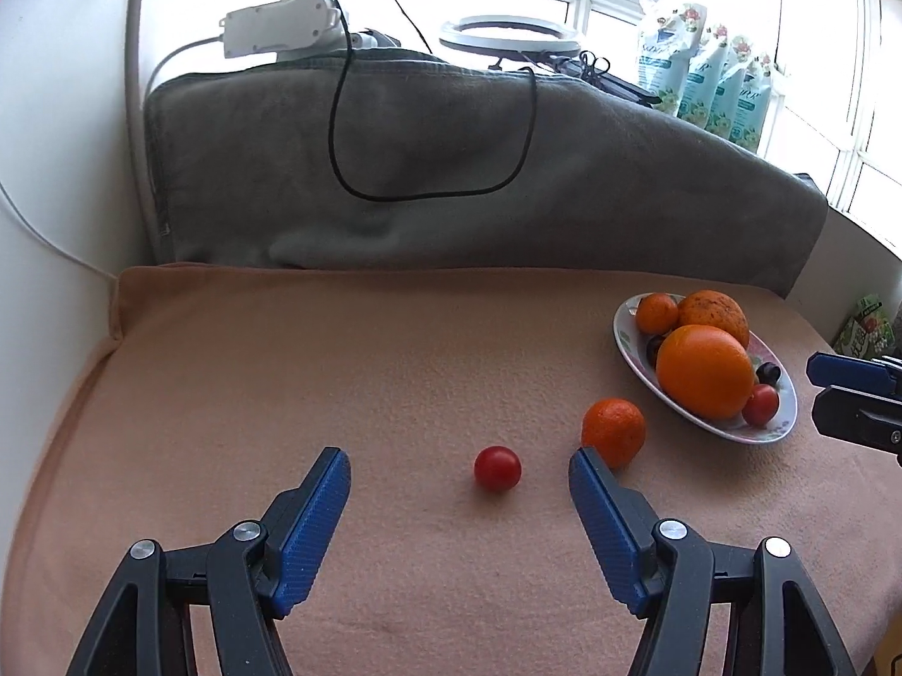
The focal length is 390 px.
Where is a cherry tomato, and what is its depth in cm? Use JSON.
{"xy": [497, 466], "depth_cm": 18.9}
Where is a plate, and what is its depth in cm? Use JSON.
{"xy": [630, 340], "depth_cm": 28.4}
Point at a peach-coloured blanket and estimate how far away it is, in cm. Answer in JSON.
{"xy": [462, 620], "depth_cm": 14.1}
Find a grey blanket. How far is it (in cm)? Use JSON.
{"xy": [619, 186], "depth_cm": 30.4}
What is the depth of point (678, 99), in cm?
41.0
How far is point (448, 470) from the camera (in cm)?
20.5
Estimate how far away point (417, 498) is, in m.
0.190
